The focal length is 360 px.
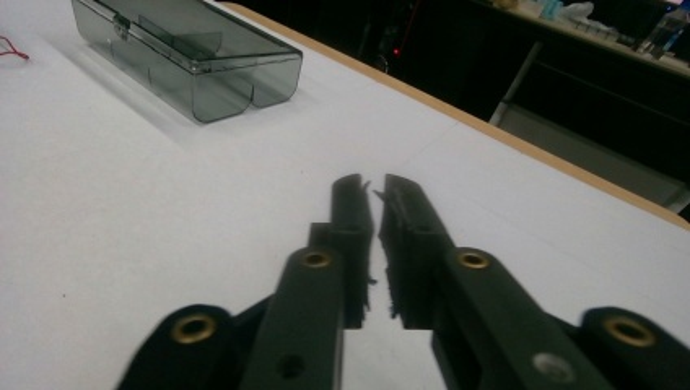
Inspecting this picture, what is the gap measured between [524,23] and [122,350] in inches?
45.45

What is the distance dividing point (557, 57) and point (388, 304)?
5.182 feet

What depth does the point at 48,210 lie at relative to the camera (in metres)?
0.188

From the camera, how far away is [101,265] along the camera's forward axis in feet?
0.561

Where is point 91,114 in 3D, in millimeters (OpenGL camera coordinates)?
(-189, 60, -263)

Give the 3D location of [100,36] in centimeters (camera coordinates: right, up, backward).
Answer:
(-22.4, 14.5, -32.2)

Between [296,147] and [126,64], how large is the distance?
17.2 centimetres

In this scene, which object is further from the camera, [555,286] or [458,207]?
[458,207]

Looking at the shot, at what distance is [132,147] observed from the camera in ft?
0.804

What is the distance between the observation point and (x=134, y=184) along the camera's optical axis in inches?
8.59

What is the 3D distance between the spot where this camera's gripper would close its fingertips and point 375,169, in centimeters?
19.1

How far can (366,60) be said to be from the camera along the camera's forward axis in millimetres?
1947

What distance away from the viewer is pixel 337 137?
32.8cm

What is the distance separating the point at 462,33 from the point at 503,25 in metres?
0.659

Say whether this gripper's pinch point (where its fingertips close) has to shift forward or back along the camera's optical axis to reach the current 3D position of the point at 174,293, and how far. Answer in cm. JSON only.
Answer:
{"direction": "forward", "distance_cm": 5.7}

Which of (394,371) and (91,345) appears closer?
(91,345)

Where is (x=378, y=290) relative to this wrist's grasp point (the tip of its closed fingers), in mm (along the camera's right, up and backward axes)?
(10, -48, -89)

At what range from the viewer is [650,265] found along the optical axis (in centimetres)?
29.0

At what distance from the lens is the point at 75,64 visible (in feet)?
1.032

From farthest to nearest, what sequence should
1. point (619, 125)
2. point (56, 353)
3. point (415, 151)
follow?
point (619, 125)
point (415, 151)
point (56, 353)

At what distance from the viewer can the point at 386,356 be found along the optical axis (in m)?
0.171

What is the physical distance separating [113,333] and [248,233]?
0.082 m

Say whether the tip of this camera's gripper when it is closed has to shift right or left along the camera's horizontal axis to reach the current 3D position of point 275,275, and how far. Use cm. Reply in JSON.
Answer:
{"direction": "left", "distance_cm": 4.6}

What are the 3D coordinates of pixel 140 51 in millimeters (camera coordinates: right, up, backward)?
(-165, 117, -285)

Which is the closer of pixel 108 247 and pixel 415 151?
pixel 108 247

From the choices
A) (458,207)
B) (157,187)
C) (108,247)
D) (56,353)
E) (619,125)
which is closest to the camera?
(56,353)

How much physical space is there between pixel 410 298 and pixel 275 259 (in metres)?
0.134
